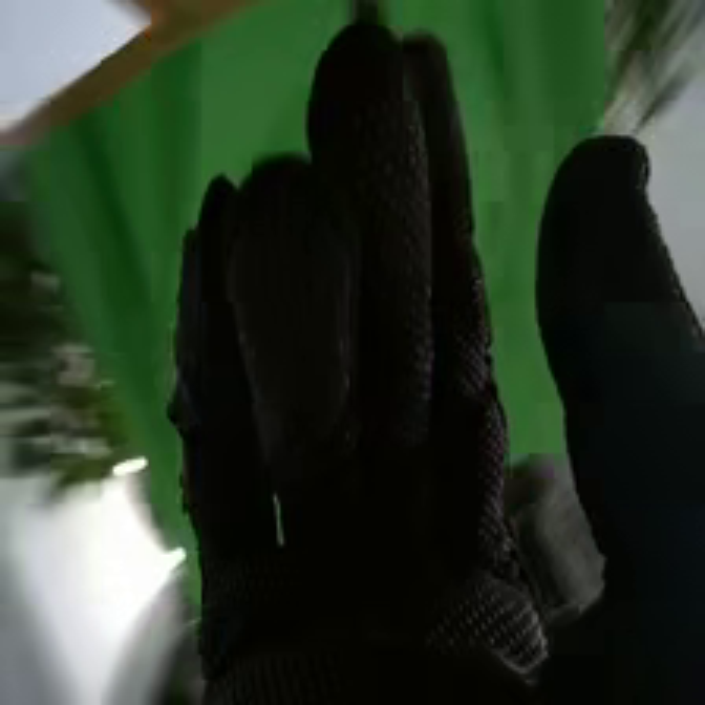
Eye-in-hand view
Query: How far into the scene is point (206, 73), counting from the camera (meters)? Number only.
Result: 1.13
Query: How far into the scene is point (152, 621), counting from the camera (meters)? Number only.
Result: 3.16
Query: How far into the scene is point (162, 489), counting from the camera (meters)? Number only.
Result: 1.37
